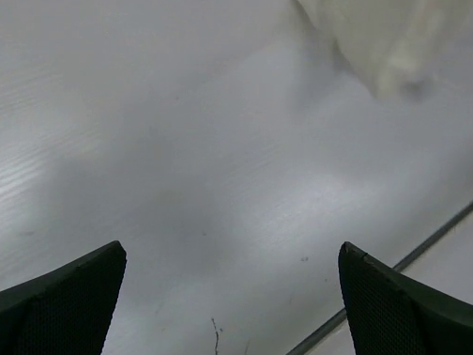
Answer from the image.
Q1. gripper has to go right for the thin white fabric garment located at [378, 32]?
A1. yep

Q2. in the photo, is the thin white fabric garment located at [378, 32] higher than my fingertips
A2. yep

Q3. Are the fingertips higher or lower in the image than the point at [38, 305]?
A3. higher

